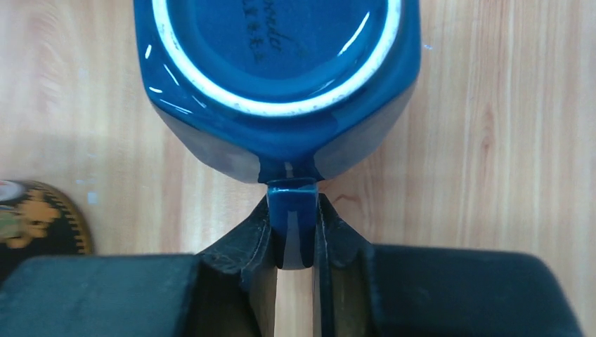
If I'm looking through this camera, how far away is pixel column 478, row 230?

Estimated at 159 mm.

If I'm looking through this camera, how far away is pixel column 480, row 229?

Estimated at 159 mm.

If I'm looking through this camera, how far away is pixel column 94, row 243?

Estimated at 187 mm.

If I'm looking through this camera, how far away is pixel column 544, row 184?

Estimated at 155 mm.

If I'm looking through this camera, how far away is pixel column 417, row 155?

Estimated at 163 mm.

If I'm looking through this camera, how far away is pixel column 131, row 274?

Estimated at 33 mm.

Distance from pixel column 544, row 184 to pixel column 478, row 230?

The distance is about 41 mm.

